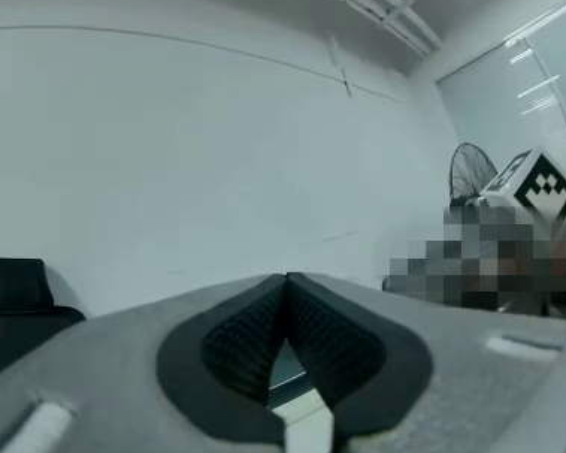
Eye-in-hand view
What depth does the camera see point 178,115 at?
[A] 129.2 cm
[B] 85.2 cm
[B]
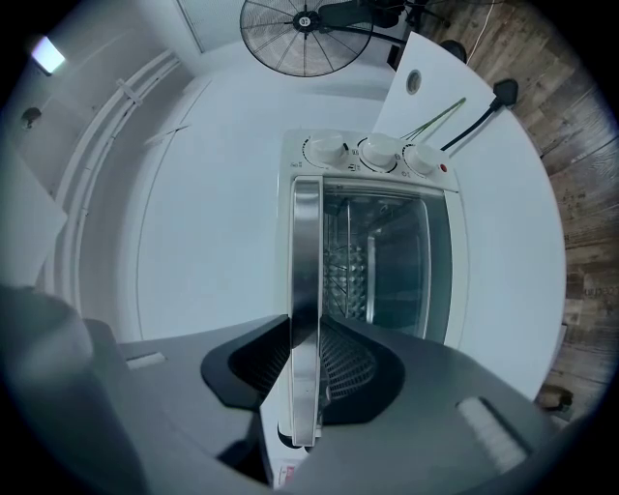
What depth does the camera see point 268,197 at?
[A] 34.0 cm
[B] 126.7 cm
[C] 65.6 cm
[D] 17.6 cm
[C]
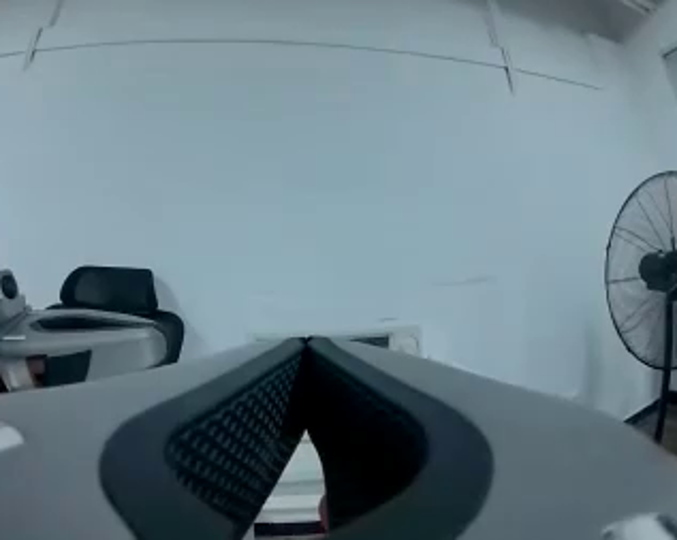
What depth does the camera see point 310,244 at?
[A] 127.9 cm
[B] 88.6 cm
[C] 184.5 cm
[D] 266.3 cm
[A]
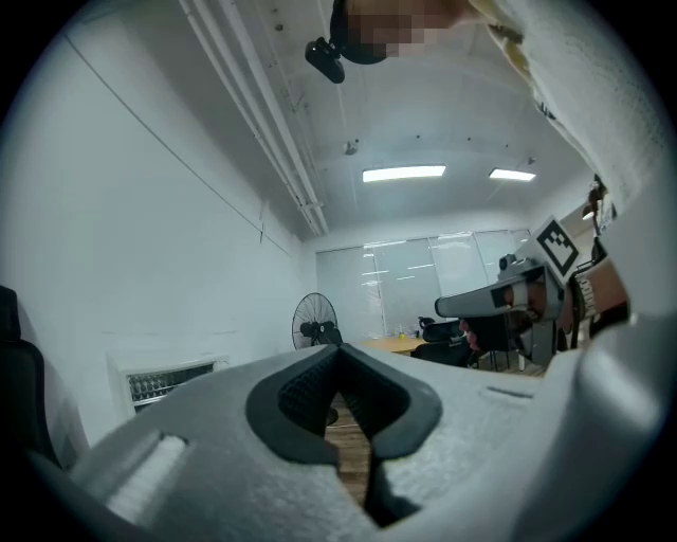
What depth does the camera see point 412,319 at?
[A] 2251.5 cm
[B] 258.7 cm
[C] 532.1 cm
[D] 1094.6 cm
[B]
